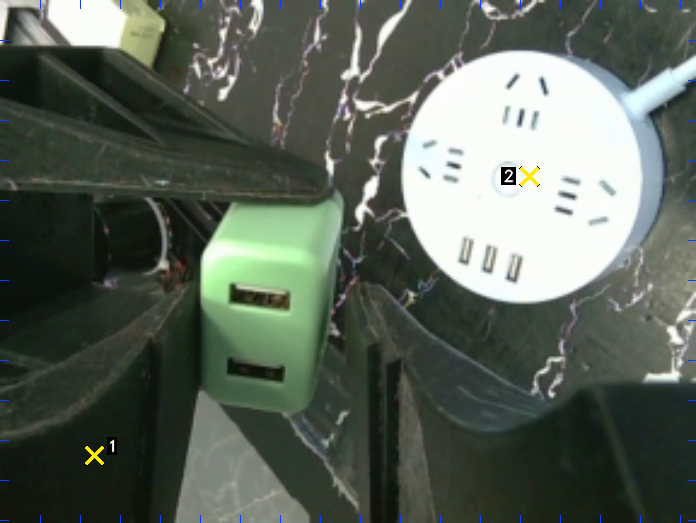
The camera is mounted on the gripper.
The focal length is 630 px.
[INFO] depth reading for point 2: 26.5 cm
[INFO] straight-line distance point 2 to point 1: 23.1 cm
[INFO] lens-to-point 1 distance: 6.5 cm
